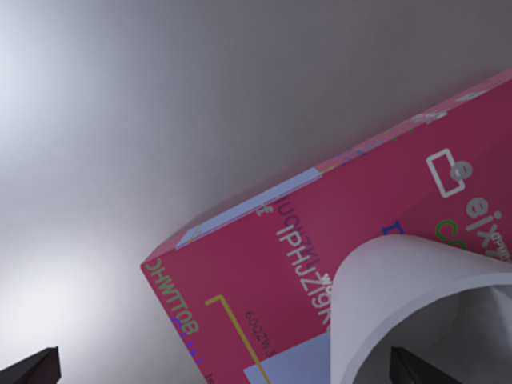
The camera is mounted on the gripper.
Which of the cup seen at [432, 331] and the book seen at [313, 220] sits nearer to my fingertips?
the book

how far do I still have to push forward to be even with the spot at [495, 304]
about 1.1 inches

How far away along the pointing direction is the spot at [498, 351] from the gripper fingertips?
about 0.9 inches

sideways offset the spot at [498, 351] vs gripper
right: 4.1 inches

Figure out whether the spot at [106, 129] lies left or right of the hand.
left

